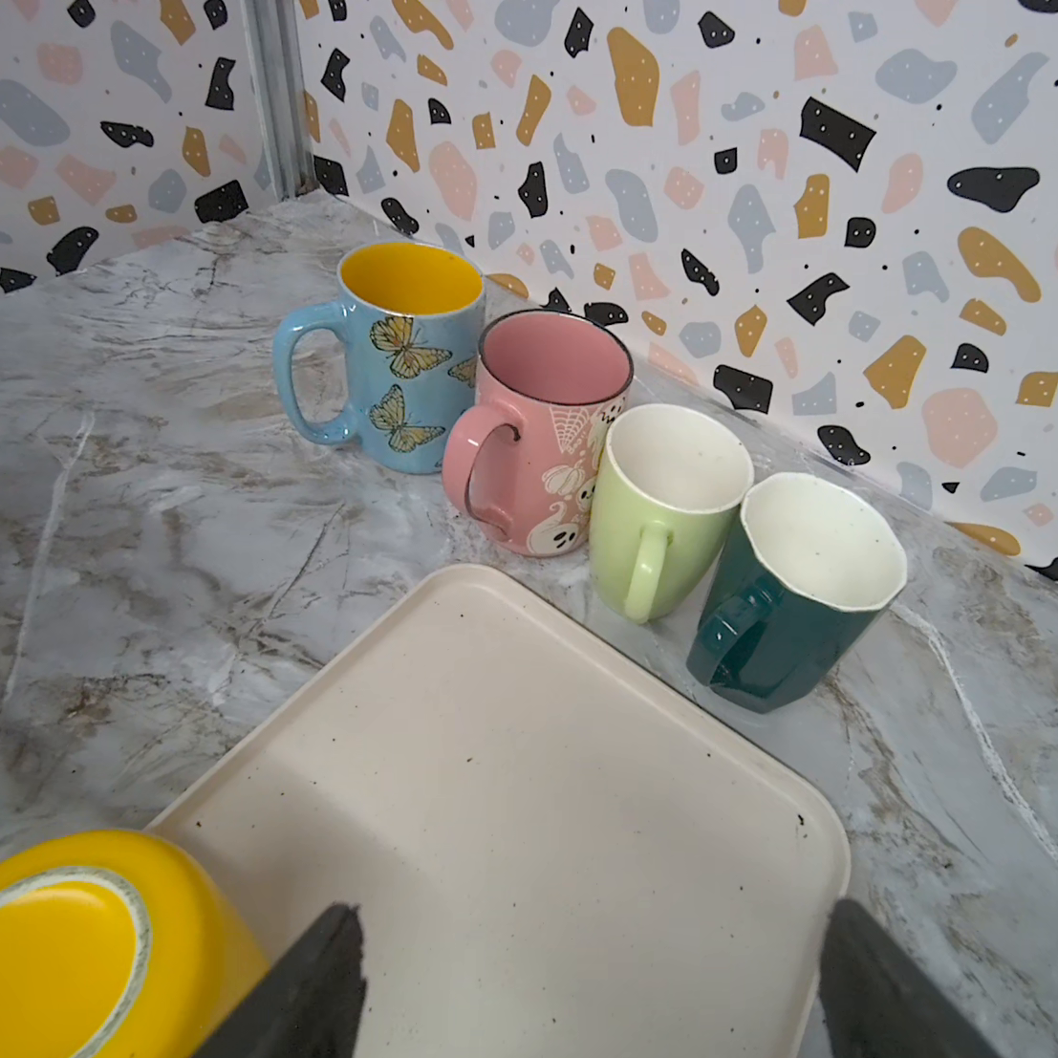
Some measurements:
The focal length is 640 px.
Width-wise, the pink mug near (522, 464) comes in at 0.076 meters.
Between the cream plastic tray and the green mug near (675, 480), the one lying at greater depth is the green mug.
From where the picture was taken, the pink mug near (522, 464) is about 0.357 meters away.
